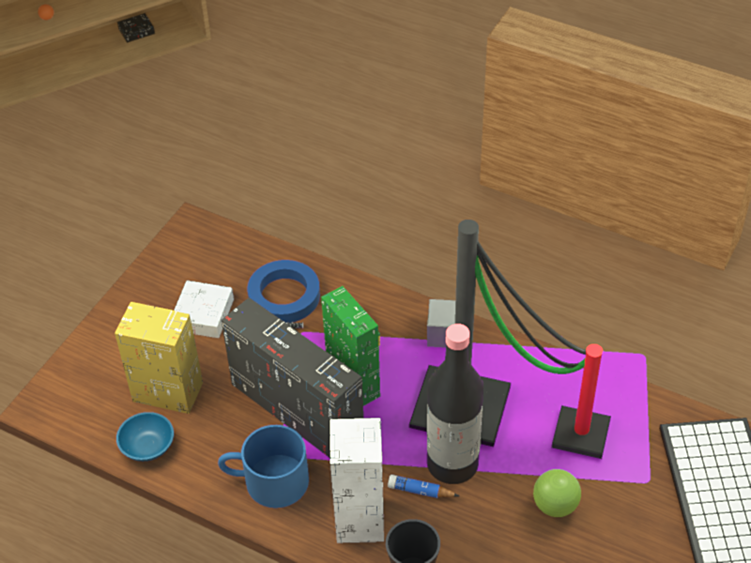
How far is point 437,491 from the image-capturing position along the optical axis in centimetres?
195.3

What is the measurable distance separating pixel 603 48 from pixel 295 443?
1.572 metres

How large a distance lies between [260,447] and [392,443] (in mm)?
197

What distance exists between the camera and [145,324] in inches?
77.66

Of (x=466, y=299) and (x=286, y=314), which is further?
(x=286, y=314)

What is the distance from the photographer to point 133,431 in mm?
2040

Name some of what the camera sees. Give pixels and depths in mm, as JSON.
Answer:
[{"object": "ball", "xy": [557, 493], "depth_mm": 1895}, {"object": "box", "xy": [289, 374], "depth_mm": 1936}]

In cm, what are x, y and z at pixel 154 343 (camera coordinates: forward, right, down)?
(195.6, -31.6, 8.9)

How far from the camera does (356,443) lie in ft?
5.871

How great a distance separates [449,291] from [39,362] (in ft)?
3.261

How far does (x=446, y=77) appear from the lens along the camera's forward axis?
3878 millimetres

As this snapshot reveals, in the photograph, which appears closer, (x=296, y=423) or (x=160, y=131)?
(x=296, y=423)

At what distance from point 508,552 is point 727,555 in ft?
0.977

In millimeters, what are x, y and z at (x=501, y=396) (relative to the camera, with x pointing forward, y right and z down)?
(2063, 190, 173)

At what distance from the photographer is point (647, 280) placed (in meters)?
3.365

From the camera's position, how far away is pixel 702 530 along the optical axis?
1.902 m

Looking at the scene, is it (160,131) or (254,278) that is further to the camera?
(160,131)

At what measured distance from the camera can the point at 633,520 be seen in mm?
1935
